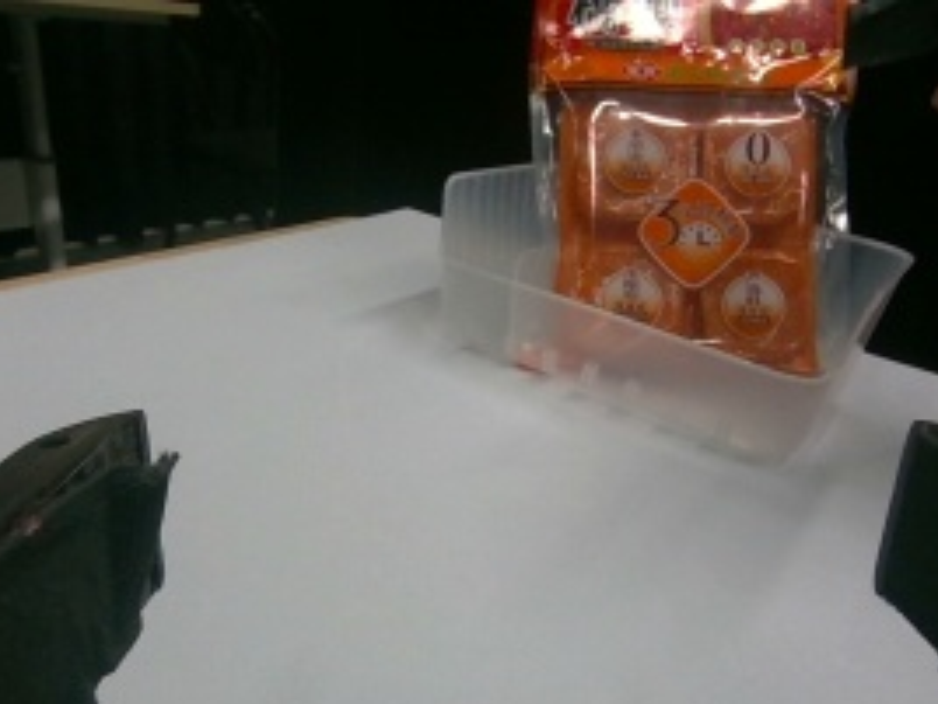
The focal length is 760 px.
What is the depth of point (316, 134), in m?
1.526
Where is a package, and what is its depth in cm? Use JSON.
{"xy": [687, 89], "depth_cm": 41.6}
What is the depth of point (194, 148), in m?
1.847
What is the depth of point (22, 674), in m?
0.066
